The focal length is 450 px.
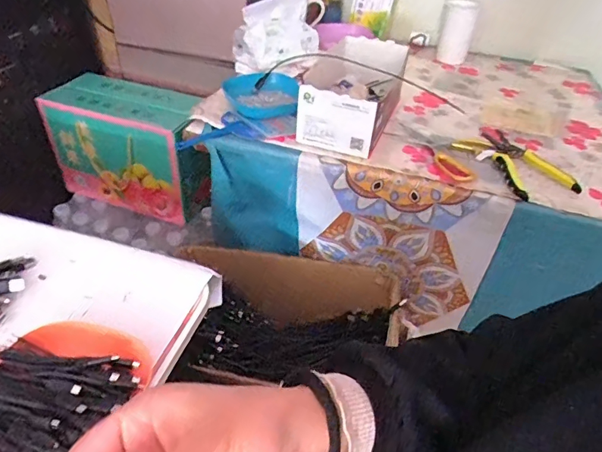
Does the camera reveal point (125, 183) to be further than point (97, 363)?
Yes

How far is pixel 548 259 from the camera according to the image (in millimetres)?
684

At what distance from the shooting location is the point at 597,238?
2.090 feet

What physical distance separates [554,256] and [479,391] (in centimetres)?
46.4

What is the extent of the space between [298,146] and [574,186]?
0.409 meters

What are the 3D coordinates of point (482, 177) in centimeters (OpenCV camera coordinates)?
(27.0, -7.2, 67.4)

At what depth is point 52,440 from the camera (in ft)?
1.117

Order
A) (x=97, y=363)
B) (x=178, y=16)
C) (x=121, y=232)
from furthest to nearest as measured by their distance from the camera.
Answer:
(x=121, y=232) > (x=178, y=16) > (x=97, y=363)

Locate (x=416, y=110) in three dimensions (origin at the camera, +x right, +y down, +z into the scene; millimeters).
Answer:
(215, -215, 843)

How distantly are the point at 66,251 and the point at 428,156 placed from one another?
1.742ft

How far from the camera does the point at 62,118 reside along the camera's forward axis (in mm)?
926

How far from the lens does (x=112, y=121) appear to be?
0.884 m

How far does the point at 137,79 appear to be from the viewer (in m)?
1.057

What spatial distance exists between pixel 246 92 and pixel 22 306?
51.1cm

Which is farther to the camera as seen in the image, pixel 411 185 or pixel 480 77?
pixel 480 77

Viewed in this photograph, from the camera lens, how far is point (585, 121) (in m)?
0.840

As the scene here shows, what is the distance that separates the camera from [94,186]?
3.365 ft

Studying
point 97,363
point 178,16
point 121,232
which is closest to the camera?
point 97,363

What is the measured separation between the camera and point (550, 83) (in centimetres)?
96.0

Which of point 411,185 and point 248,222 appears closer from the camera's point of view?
point 411,185

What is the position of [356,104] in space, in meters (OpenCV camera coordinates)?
(0.080, -0.174, 0.650)

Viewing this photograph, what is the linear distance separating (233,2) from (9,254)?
54.8cm

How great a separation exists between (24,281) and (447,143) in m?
0.629
